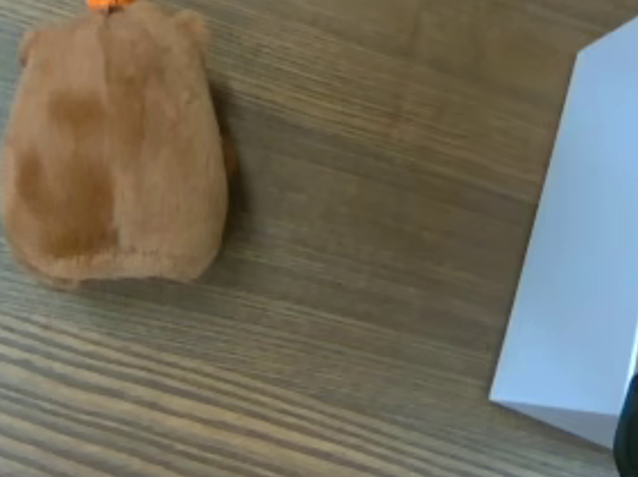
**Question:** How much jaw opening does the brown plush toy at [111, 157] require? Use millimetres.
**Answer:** 76

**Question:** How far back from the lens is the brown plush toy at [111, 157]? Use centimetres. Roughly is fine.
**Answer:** 25

